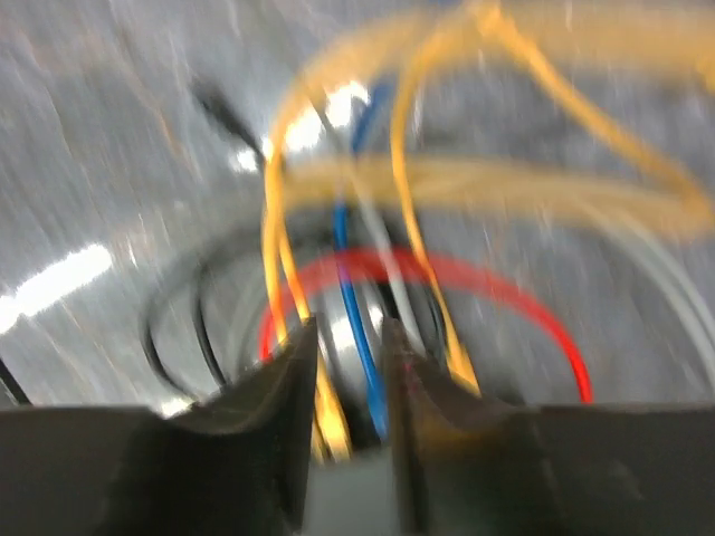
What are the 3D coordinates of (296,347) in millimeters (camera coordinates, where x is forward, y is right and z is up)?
(117, -16, -21)

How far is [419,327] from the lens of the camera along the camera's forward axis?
0.767ft

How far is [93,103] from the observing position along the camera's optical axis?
0.777 feet

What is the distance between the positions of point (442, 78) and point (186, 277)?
17.4cm

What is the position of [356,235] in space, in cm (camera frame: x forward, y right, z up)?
(22.9, 0.1, 1.8)

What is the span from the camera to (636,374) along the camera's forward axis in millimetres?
223

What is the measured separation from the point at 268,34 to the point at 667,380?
0.27 meters

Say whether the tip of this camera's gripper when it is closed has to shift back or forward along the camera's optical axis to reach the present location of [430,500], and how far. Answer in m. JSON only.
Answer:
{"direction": "back", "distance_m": 0.088}

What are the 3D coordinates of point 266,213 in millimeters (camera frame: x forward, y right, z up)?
(232, -47, 29)

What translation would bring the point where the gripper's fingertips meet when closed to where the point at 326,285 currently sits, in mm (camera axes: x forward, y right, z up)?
(89, -14, 12)

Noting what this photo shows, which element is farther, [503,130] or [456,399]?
[503,130]

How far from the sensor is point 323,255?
0.23m

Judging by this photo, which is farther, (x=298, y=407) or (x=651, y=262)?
(x=651, y=262)

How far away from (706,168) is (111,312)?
32.4 centimetres

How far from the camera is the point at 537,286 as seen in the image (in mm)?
221

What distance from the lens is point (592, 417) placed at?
34 mm

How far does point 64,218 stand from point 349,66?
0.19m

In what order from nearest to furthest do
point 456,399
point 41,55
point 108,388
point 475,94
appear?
1. point 456,399
2. point 475,94
3. point 41,55
4. point 108,388

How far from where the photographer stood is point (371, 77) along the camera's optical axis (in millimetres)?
213

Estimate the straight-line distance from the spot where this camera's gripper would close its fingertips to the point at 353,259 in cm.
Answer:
8.5

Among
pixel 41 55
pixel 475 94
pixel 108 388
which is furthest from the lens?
pixel 108 388

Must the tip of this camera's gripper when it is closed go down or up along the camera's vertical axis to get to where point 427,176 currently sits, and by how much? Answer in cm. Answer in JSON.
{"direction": "up", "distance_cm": 6.7}

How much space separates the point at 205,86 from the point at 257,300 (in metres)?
0.12

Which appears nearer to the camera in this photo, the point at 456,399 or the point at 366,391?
the point at 456,399

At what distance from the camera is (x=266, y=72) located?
219 millimetres

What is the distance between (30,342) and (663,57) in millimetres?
381

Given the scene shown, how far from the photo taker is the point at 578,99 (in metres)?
0.20
